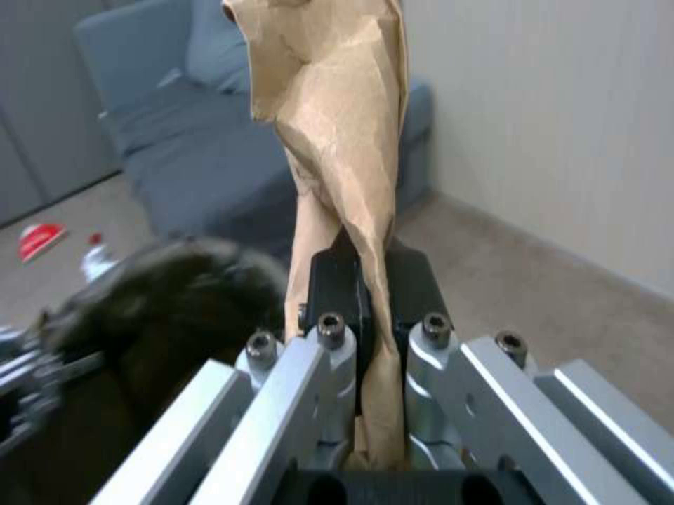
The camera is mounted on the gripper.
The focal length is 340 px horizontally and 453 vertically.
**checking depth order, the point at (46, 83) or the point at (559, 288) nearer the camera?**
the point at (559, 288)

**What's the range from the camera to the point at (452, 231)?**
1013 millimeters

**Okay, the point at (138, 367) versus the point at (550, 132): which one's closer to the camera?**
the point at (138, 367)

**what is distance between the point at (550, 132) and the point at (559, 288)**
279 millimeters

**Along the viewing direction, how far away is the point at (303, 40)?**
140 millimeters

